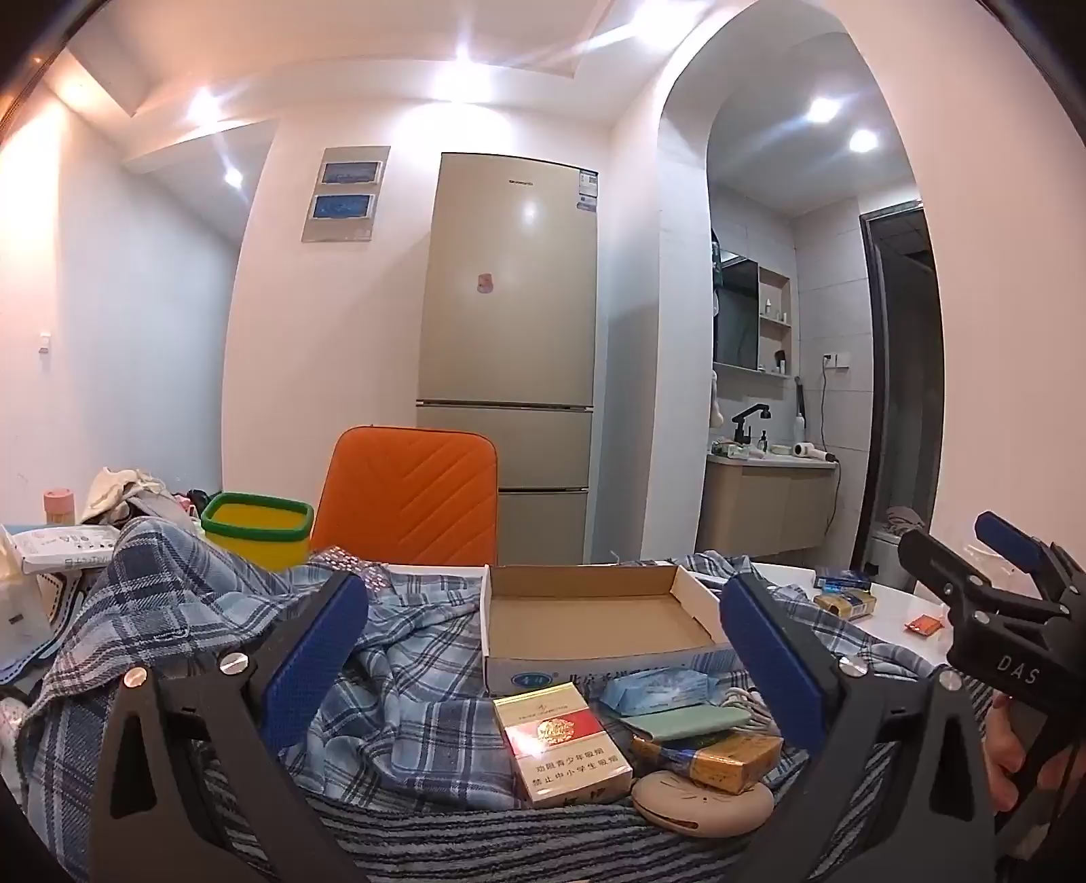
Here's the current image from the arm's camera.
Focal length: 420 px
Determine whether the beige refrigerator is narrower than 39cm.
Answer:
No
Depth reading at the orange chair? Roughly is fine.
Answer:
Approx. 75cm
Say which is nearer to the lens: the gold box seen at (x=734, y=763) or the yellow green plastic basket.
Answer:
The gold box
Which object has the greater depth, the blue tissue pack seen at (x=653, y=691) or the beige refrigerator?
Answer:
The beige refrigerator
